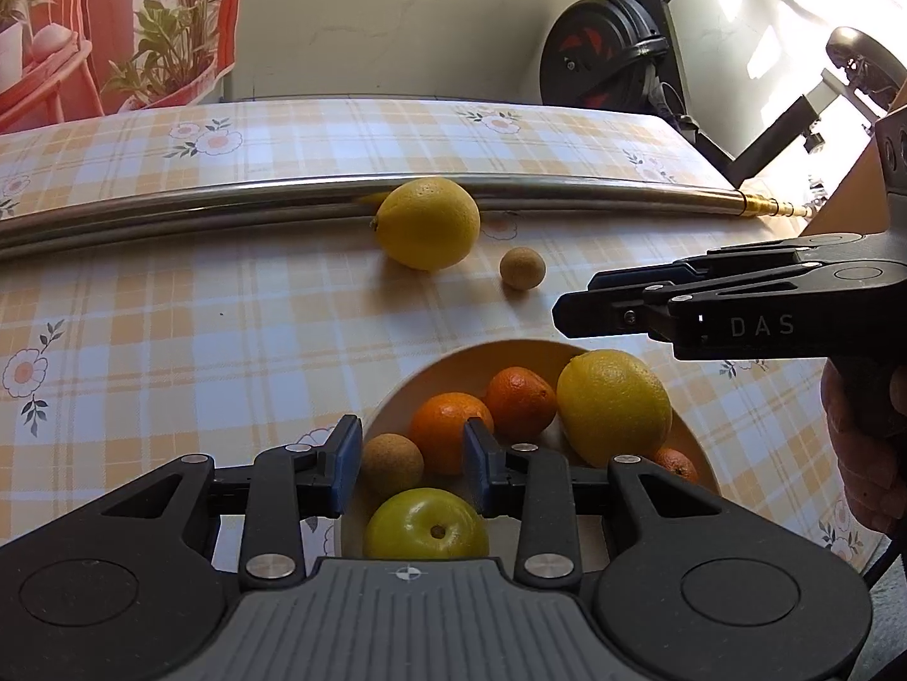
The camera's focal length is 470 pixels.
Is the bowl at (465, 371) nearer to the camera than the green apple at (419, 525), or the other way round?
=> green apple
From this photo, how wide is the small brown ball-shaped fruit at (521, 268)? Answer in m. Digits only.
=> 0.029
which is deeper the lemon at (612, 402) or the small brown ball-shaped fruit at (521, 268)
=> small brown ball-shaped fruit
